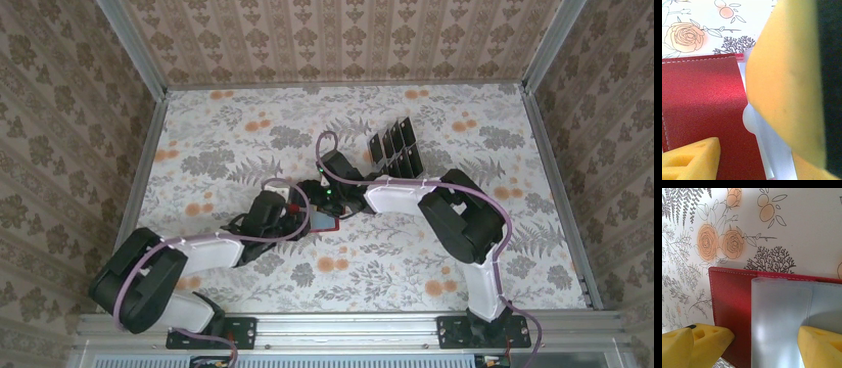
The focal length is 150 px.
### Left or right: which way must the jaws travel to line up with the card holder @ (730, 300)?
left

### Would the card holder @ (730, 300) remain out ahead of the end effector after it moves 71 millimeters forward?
no

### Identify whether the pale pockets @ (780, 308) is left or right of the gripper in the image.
right

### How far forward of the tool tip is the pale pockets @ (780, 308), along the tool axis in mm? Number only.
11

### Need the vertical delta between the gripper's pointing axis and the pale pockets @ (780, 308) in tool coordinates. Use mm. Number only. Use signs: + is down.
-11

